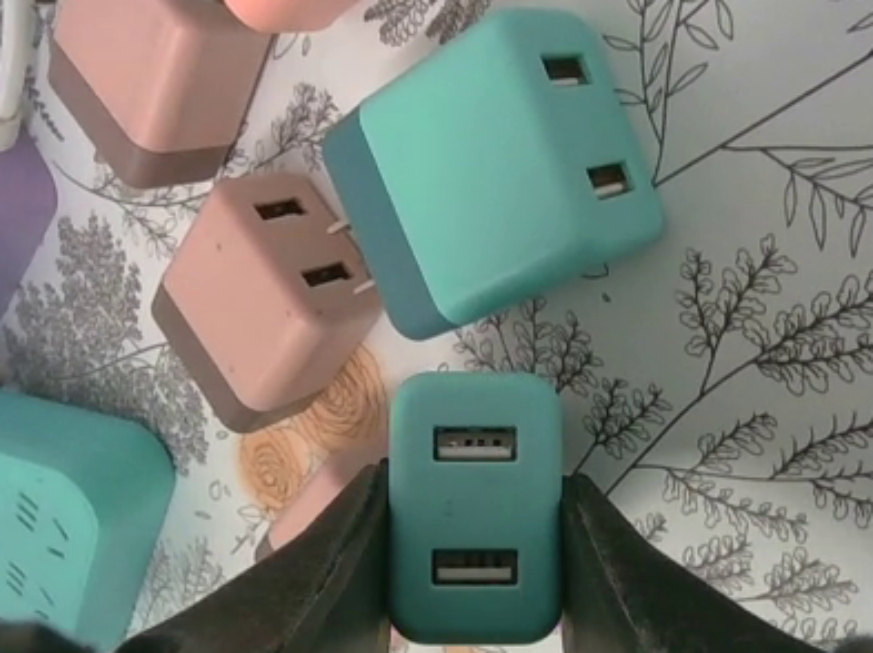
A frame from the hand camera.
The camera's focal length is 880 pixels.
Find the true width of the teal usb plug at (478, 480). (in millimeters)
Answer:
25 mm
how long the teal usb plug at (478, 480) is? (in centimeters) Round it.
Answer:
4 cm
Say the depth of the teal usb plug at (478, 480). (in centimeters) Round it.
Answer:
13 cm
